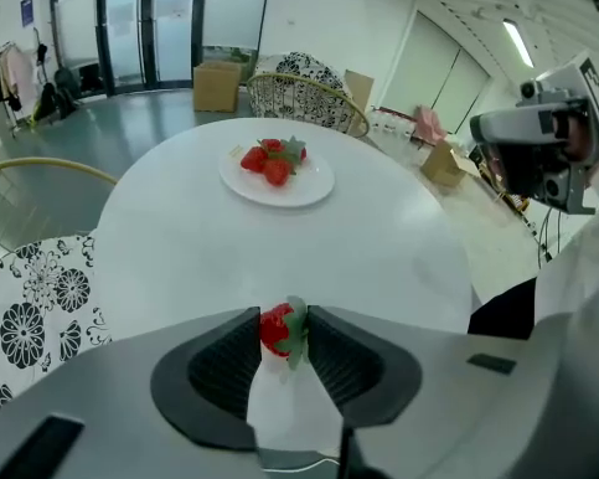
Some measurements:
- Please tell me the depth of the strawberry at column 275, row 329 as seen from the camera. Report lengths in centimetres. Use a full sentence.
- In camera coordinates, the strawberry at column 275, row 329 has a depth of 10.0 cm.
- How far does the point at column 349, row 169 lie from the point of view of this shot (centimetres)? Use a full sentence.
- The point at column 349, row 169 is at a depth of 28.7 cm.
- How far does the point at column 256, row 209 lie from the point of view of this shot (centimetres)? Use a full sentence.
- From the viewpoint of this photo, the point at column 256, row 209 is 19.3 cm away.
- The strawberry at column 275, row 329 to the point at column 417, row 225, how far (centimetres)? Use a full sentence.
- The strawberry at column 275, row 329 and the point at column 417, row 225 sit about 23.9 cm from each other.
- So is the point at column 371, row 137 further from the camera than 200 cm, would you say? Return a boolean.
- True
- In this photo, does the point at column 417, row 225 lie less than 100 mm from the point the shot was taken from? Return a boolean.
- False
